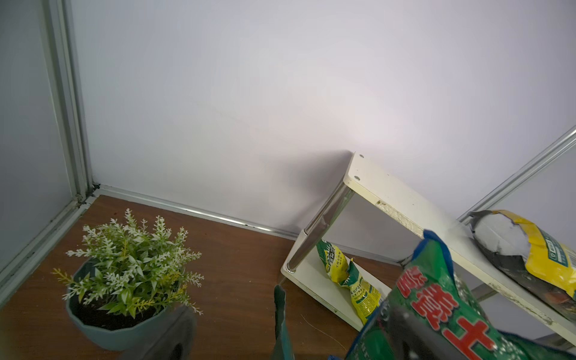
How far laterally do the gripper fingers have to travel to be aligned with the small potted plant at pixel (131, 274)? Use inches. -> left 7.8
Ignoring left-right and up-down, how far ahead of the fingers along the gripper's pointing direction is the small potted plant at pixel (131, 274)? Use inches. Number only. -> 4.8
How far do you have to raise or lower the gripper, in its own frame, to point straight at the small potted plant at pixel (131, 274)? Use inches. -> down 4.3
